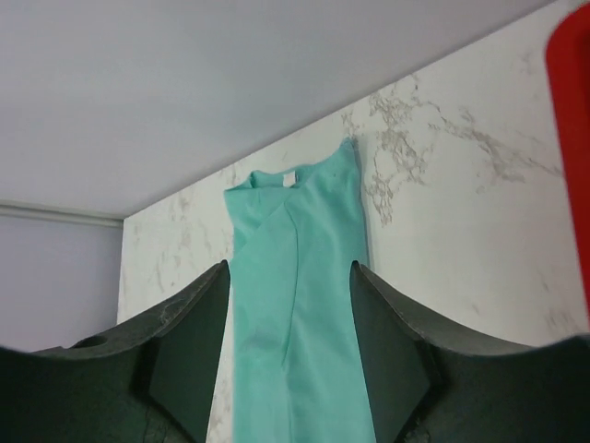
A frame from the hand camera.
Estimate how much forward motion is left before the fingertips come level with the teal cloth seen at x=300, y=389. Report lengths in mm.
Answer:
33 mm
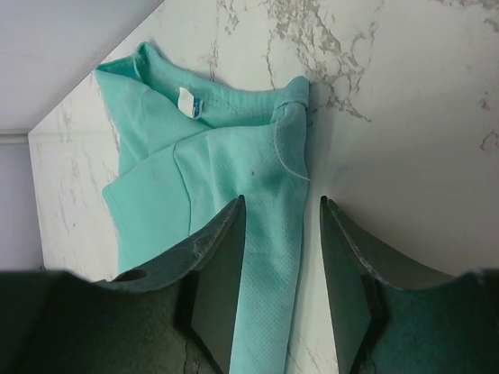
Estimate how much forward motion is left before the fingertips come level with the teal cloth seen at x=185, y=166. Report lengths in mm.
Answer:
55 mm
